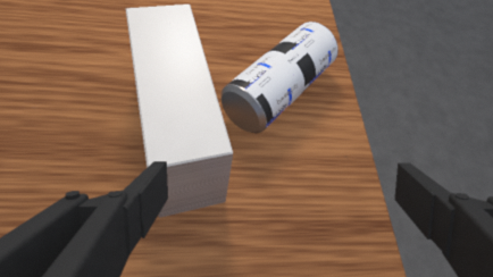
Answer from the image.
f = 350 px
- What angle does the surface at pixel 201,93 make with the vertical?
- 90 degrees
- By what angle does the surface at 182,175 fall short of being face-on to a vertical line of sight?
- 90 degrees
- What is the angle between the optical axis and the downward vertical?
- 33 degrees
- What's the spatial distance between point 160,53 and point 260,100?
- 89 mm
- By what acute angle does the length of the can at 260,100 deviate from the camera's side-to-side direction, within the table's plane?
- 50 degrees
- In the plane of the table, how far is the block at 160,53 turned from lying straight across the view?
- 74 degrees
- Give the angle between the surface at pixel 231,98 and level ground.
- 89 degrees
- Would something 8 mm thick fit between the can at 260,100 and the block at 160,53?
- yes
